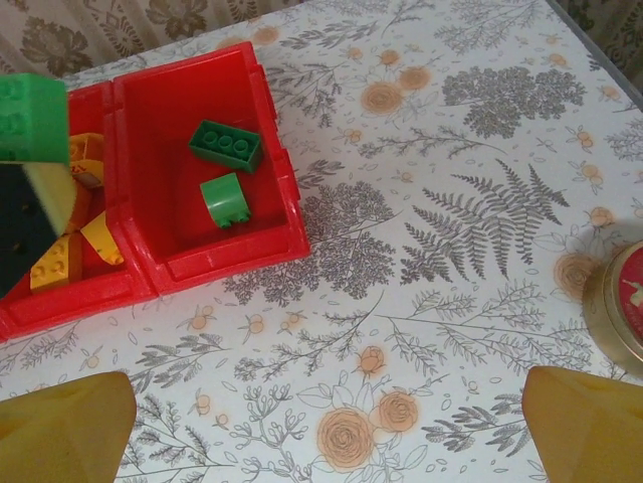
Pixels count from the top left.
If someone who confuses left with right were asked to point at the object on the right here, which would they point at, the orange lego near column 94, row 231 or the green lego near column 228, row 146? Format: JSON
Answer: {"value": "the orange lego"}
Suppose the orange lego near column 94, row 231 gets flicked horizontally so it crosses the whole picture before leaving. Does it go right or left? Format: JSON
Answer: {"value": "right"}
